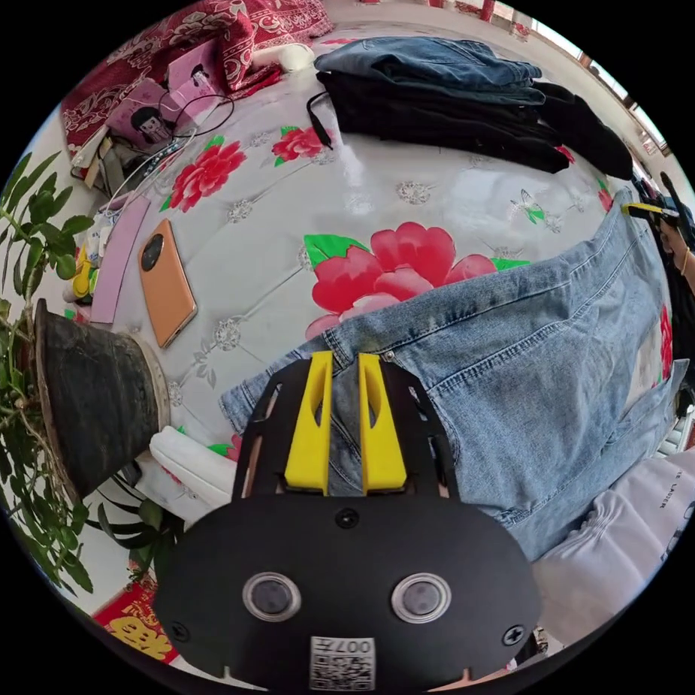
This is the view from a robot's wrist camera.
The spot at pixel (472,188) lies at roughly 19.3 cm from the camera.
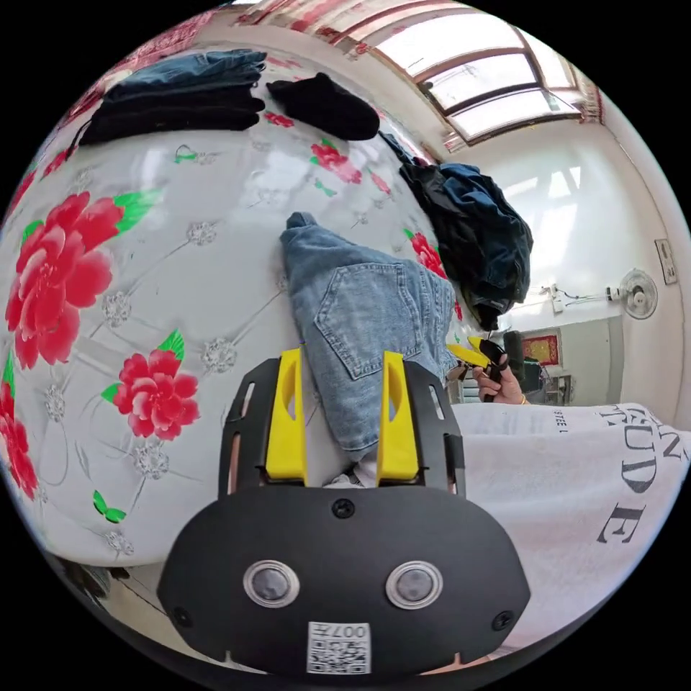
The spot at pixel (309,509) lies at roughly 4.5 cm from the camera.
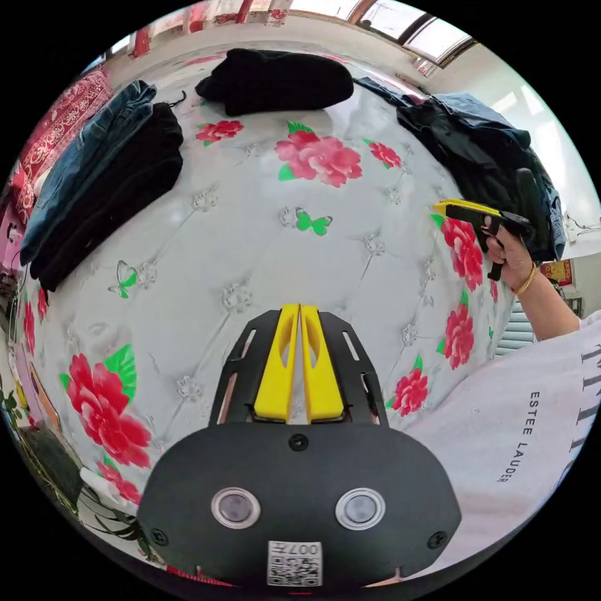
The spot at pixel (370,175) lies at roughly 28.1 cm from the camera.
